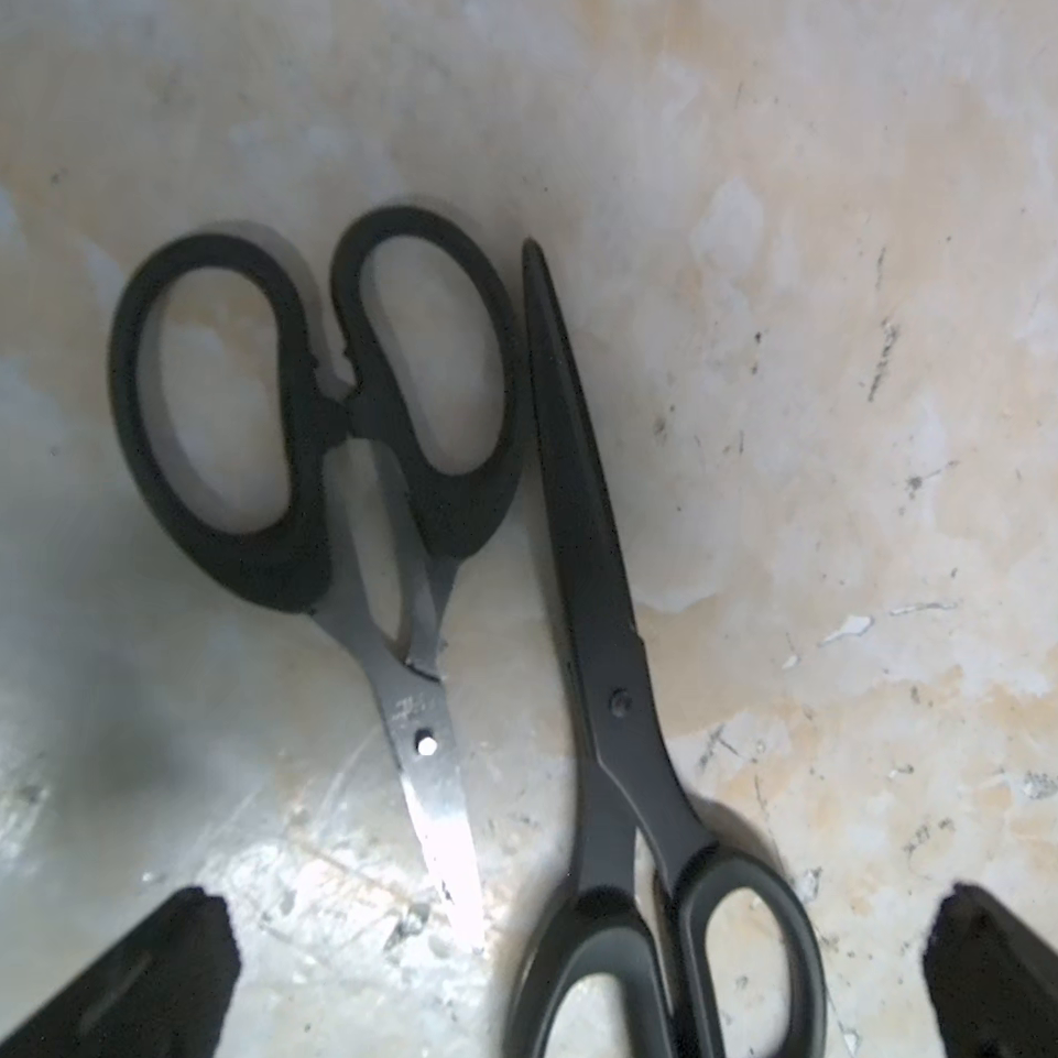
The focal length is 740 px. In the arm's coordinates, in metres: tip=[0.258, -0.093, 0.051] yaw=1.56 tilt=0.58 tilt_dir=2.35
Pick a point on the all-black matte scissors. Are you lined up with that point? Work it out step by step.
All-black matte scissors: pixel (595, 937)
Spot straight below the gripper: (505, 789)
Gap right in the picture ≈ 0.013 m
Gap up in the picture ≈ -0.024 m
Picture right, in the arm's axes = (cos(yaw), sin(yaw)) = (cos(1.56), sin(1.56)) = (0.011, 1.000)
Picture up, in the arm's axes = (-sin(yaw), cos(yaw)) = (-1.000, 0.011)
Move = gap right · picture right + gap up · picture up = 0.013 · (0.011, 1.000) + (-0.024) · (-1.000, 0.011) = (0.024, 0.013) m
Target = tip + move = (0.258, -0.093) + (0.024, 0.013) = (0.282, -0.080) m
Distance to move = √(0.024² + 0.013²) = 0.027 m
Lined up (within 0.02 m)? 0.027 ≥ 0.02, so no
